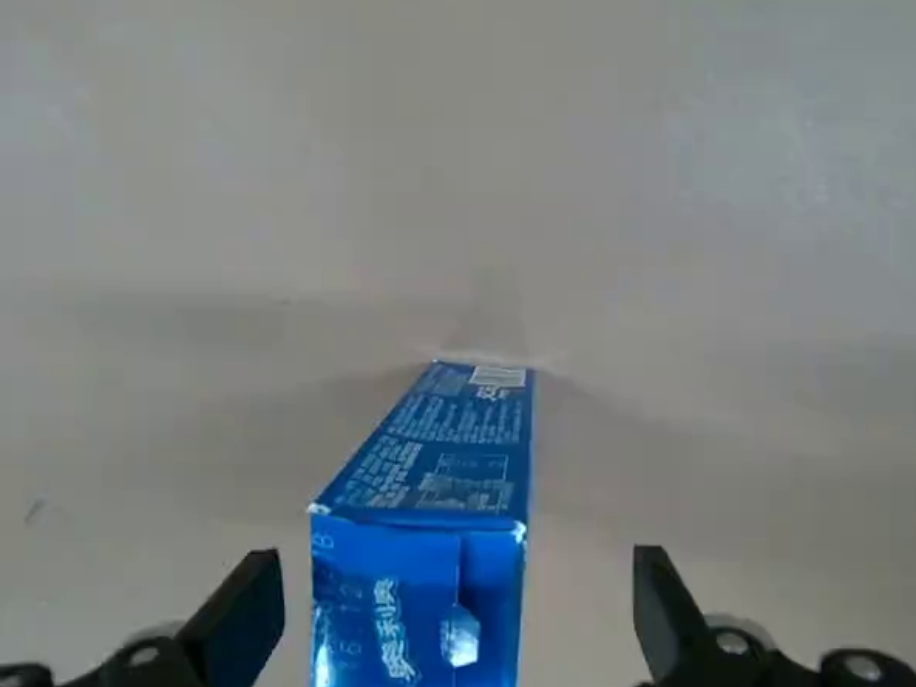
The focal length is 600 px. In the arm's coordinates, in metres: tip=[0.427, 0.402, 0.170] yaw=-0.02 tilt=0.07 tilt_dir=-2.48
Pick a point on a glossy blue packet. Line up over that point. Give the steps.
Glossy blue packet: pixel (417, 601)
Going straight down, the gripper lands at: (463, 551)
Error right in the picture ≈ -0.010 m
Error up in the picture ≈ -0.004 m
Picture right, in the arm's axes = (cos(yaw), sin(yaw)) = (cos(-0.02), sin(-0.02)) = (1.000, -0.020)
Picture up, in the arm's axes = (-sin(yaw), cos(yaw)) = (0.020, 1.000)
Move = error right × picture right + error up × picture up = -0.010 × (1.000, -0.020) + (-0.004) × (0.020, 1.000) = (-0.010, -0.004) m
Target = tip + move = (0.427, 0.402) + (-0.010, -0.004) = (0.417, 0.398) m
Length of the move = √((-0.010)² + (-0.004)²) = 0.011 m
Lined up before the move (within 0.02 m)? 0.011 < 0.02, so yes
